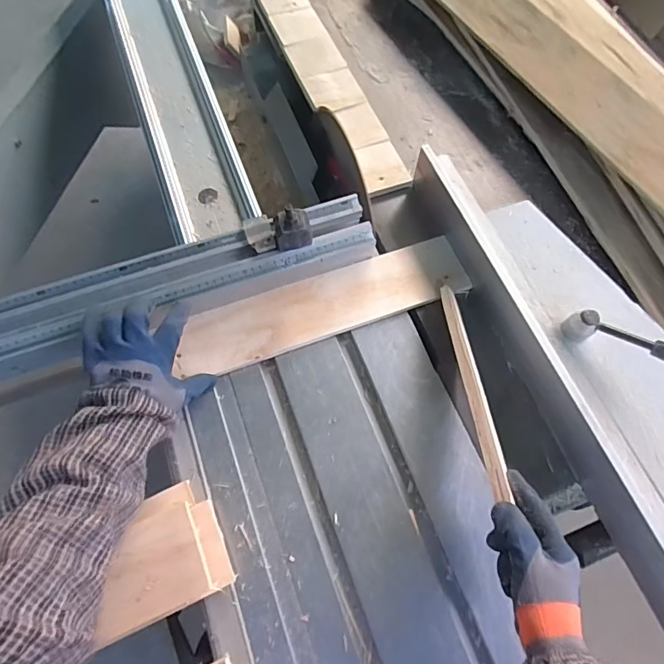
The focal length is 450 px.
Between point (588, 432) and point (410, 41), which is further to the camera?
point (410, 41)

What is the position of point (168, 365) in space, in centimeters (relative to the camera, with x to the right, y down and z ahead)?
(-18.1, 3.7, 49.7)

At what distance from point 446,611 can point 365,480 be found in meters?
0.157

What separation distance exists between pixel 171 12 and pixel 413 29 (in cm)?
56.8

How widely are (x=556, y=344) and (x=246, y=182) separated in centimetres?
57.6

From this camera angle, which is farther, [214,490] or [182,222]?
[182,222]

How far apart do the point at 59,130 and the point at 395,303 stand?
1202 millimetres

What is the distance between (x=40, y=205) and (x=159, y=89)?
56.4cm

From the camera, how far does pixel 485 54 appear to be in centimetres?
76.1

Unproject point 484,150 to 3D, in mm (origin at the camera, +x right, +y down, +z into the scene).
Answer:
(252, -299, 743)

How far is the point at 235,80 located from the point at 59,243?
2.339 feet

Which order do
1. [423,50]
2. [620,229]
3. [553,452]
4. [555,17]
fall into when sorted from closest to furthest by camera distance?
[553,452] < [620,229] < [555,17] < [423,50]

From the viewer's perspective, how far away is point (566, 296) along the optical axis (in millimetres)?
580

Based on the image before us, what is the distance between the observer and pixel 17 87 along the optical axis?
1.159 metres

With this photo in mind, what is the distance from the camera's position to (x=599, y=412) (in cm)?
51.9

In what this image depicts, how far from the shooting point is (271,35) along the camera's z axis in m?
0.862

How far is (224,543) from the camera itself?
502 millimetres

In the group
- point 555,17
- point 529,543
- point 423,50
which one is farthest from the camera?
point 423,50

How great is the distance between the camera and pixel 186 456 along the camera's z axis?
0.537 meters

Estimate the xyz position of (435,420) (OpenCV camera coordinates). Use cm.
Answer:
(12.8, 11.1, 56.1)

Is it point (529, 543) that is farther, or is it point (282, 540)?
point (282, 540)

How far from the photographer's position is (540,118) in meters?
0.705

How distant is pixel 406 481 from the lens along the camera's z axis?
0.542 metres
